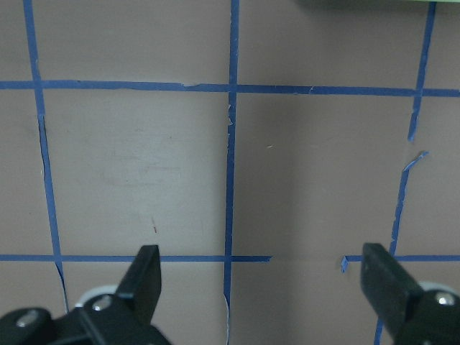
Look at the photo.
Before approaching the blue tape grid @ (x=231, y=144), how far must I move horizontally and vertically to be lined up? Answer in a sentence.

The lateral and vertical move bringing the gripper in line with the blue tape grid @ (x=231, y=144) is 2.3 centimeters to the left and 1.6 centimeters up.

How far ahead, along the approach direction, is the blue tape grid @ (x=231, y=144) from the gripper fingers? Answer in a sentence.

The approach depth from the fingertips to the blue tape grid @ (x=231, y=144) is about 28.7 centimeters.

